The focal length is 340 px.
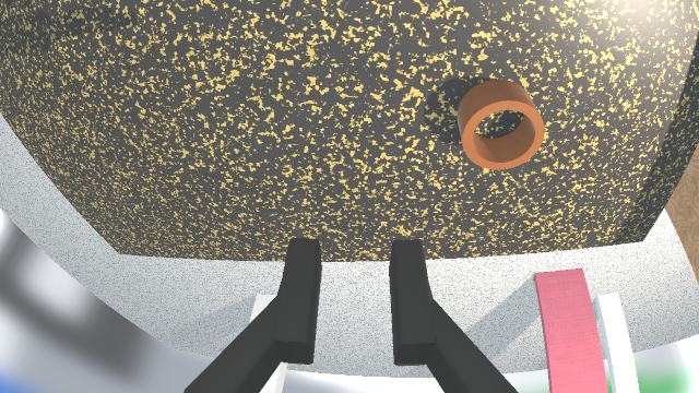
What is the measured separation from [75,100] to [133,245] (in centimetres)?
45.7

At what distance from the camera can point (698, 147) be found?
42.8 cm

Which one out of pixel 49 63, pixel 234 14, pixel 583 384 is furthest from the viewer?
pixel 583 384

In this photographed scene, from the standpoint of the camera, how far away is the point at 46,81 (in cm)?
40.1

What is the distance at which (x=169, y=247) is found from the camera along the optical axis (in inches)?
29.10

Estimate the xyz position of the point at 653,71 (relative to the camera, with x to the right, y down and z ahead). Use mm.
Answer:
(386, -159, 288)

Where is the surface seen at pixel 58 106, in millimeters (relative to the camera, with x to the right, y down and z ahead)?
(-527, -163, 442)

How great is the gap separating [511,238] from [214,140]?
524 millimetres

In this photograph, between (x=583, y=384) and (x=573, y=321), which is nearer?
(x=583, y=384)

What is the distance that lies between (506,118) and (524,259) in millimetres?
1694

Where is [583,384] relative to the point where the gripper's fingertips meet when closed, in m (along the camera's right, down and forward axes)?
(1.268, 1.003, 1.232)

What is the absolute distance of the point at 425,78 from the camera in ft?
1.200

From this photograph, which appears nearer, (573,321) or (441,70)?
(441,70)

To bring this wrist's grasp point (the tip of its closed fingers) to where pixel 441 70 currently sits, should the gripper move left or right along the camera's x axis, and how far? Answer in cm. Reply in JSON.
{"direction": "right", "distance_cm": 10.2}

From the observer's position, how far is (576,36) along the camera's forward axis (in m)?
0.290

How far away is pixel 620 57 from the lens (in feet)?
0.954

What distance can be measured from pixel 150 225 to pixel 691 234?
47.50 inches

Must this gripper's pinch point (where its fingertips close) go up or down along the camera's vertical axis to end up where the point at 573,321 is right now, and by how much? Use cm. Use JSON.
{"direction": "down", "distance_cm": 71.5}

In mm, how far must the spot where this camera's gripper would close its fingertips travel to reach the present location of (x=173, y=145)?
488

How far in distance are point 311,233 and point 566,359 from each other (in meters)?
1.746

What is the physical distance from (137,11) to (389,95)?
1.109 ft

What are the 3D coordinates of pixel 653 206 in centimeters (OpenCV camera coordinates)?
(56.4, 1.9, 45.2)

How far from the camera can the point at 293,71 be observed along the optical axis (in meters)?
0.379

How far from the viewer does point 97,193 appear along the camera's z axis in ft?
2.036

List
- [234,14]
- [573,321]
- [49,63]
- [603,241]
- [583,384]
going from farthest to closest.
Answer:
[573,321]
[583,384]
[603,241]
[49,63]
[234,14]

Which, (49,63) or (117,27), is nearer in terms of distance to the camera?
(117,27)

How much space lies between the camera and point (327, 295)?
236.9cm
